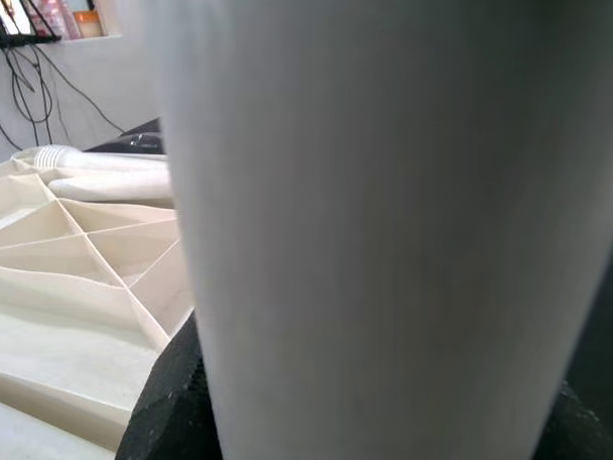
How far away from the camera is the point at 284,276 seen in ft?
0.16

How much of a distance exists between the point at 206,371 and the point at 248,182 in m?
0.04

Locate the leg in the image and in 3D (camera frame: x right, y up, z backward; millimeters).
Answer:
[381,236], at (8, -1, -45)

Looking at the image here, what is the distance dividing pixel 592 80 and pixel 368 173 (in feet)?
0.08

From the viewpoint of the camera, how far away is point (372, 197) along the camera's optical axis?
4.4cm

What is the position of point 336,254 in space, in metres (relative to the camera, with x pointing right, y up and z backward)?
(0.003, -0.003, -0.047)

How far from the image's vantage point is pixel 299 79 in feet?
0.14

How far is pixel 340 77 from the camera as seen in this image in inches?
1.59

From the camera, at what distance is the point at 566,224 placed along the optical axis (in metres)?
0.05

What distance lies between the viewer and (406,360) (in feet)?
0.17

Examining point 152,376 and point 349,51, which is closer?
point 349,51

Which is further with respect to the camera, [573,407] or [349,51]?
[573,407]

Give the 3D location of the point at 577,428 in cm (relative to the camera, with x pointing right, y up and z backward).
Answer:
(4.0, -3.0, -6.2)

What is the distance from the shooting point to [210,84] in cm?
4.5

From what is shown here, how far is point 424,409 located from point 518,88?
4.1 cm

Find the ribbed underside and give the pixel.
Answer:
[70,256]

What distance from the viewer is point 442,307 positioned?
48mm

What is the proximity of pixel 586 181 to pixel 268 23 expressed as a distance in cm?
3.8
